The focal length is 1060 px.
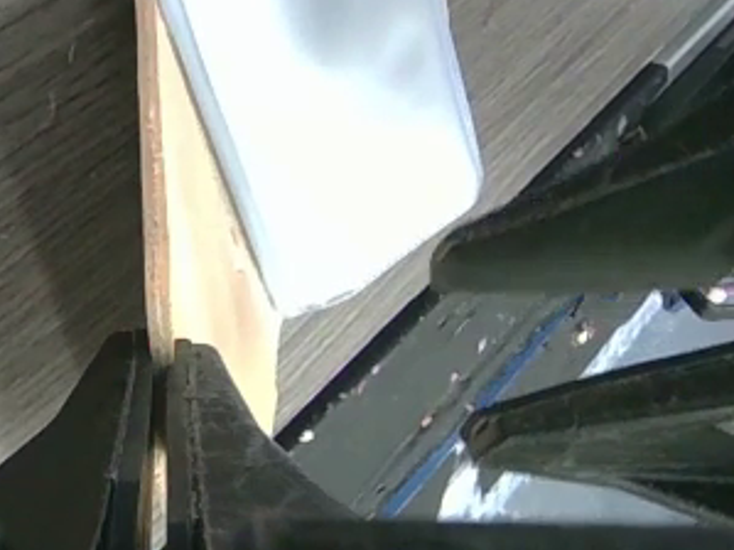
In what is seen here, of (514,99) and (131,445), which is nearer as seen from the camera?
(131,445)

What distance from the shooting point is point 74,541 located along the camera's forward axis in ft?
0.246

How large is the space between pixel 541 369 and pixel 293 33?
0.770 feet

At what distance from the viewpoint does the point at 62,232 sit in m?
0.184

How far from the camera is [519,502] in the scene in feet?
1.390

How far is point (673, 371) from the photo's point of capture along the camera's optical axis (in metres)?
0.167

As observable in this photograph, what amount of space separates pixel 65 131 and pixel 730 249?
0.119 metres

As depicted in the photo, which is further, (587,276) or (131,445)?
(587,276)

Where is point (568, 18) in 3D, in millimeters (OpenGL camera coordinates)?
(59, 78, -332)

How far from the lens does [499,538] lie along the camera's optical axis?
0.035 m

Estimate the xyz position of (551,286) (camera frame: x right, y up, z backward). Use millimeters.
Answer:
(32, -2, -200)

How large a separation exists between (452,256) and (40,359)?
0.251ft

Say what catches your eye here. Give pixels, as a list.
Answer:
- card holder (192, 212)

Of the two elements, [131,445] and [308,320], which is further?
[308,320]

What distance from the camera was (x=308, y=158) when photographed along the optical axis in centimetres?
21.3

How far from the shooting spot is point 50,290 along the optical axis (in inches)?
7.33

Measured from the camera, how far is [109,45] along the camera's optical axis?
0.586 feet

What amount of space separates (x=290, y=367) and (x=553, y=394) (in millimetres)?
104
